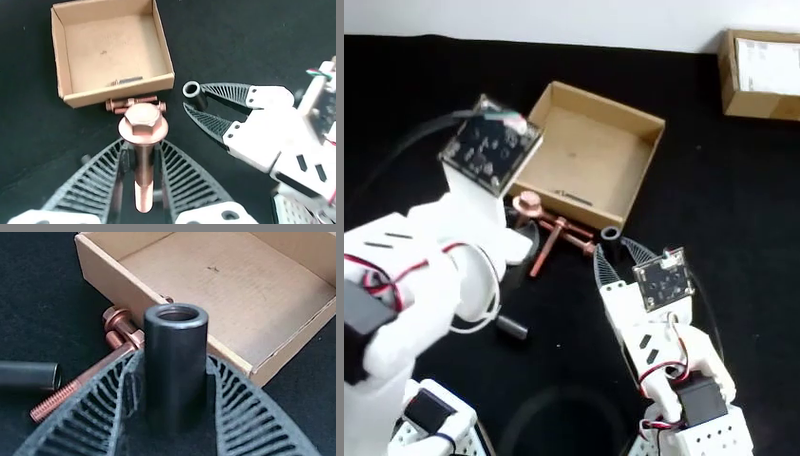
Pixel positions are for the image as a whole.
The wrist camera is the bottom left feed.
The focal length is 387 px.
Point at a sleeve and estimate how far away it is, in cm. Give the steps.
Position in the image: (173, 328)
Edges: (176, 304), (176, 431)
Span in the image = 431 - 304 = 127 px
Actual span: about 4.0 cm
Depth = focal length * actual span / span in the image = 387 * 4.0 / 127 = 12.2 cm
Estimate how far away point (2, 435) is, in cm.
21.5
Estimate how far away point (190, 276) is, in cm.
32.2
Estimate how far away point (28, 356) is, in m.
0.256
